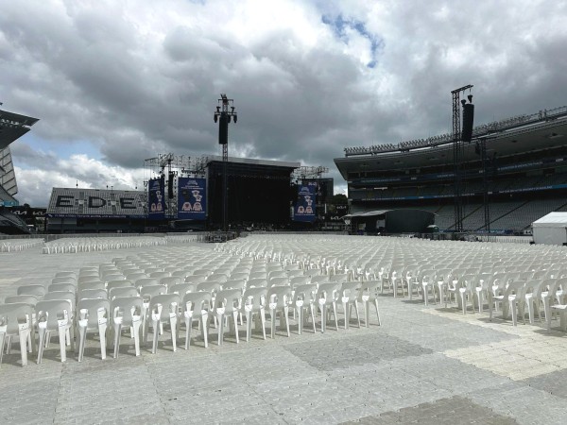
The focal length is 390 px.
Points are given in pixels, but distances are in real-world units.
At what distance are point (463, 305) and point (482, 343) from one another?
2063 mm

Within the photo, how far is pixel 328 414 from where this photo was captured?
3387mm

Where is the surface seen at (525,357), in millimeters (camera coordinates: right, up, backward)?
(3064, -1834, -4918)

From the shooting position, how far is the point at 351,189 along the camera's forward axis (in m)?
70.2

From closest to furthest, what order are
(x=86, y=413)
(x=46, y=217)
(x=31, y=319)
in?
(x=86, y=413) → (x=31, y=319) → (x=46, y=217)

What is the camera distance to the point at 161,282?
7.16m

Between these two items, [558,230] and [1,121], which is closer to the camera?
[558,230]

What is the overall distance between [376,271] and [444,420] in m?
7.31

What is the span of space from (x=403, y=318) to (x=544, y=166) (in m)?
52.1

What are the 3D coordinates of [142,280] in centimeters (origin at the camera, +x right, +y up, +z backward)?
(-255, -123, -701)

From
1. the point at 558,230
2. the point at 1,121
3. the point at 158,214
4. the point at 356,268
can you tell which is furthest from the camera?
the point at 158,214

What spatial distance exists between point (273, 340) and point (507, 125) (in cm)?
5297

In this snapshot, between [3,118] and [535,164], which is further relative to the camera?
[535,164]

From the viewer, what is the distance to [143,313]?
546cm

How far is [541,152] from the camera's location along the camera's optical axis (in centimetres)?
5084

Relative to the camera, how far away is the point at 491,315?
7.02m

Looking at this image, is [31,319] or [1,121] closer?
[31,319]

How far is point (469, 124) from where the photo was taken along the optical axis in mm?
30953

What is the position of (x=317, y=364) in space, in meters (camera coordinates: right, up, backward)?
(0.41, -1.83, -4.70)

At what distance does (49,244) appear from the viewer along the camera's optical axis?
25172mm

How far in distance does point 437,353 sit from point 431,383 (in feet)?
3.68

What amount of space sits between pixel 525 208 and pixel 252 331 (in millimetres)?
53209

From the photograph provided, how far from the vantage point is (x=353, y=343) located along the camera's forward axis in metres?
5.60
